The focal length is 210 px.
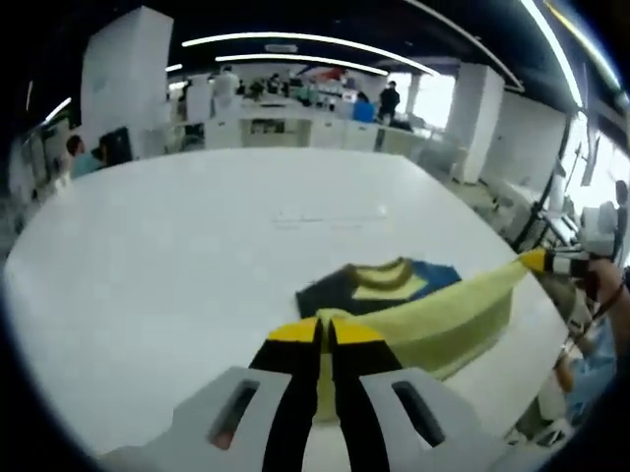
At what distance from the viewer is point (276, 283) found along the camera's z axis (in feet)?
1.071

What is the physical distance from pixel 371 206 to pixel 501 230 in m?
2.859

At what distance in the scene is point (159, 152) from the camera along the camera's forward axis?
1.781 m

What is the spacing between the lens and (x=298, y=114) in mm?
2084

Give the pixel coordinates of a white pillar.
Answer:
[125, 79]

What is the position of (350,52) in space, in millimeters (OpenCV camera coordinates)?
(814, -5287, 4439)

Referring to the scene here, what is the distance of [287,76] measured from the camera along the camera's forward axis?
4.975 m

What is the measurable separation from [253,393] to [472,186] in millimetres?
4754

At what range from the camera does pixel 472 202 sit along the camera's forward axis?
275.1 cm

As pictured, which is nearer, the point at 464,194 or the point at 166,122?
the point at 166,122

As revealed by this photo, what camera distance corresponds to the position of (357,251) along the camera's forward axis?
0.414 meters

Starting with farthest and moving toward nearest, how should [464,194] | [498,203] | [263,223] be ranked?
[464,194]
[498,203]
[263,223]

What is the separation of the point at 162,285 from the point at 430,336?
1.273 ft

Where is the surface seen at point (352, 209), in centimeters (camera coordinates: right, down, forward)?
(7.6, -5.7, 53.6)

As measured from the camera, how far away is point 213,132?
1.737m

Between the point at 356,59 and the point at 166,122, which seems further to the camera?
the point at 356,59

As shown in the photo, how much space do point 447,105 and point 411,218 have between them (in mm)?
5478

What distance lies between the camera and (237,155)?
0.786 m
